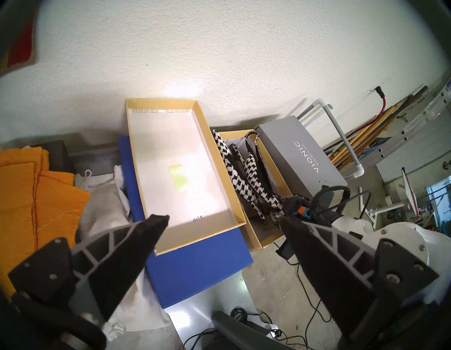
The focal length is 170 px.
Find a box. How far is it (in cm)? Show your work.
Pixel: (182, 176)
Edges: (136, 178), (220, 155)
Size in pixels = sqrt((220 - 136)^2 + (178 - 155)^2) = 87 px
Physical size: about 15.6 cm
Distance = focal length * physical size / size in pixels = 170 * 15.6 / 87 = 30.5 cm
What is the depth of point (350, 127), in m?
1.275
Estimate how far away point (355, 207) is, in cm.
233.8
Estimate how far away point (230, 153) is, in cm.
38.2
